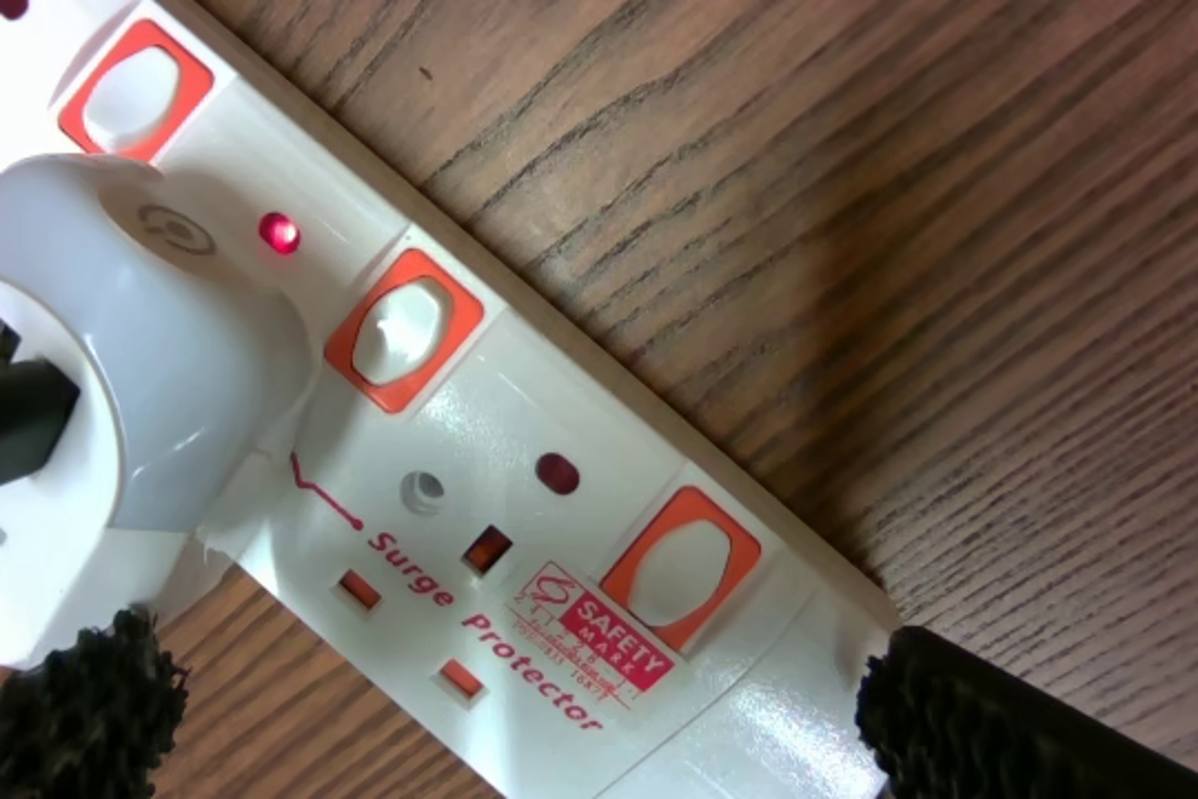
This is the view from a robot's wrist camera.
If I drag the white plug adapter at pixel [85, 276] straight toward the orange-framed switch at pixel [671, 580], which way does it move in the image, left or right?

Right.

Working up from the photo's lower edge, would the orange-framed switch be met sooner than the white plug adapter?

Yes.

Assuming x increases rightward, does the white plug adapter have a larger x-coordinate than the image's centre pixel?

No.

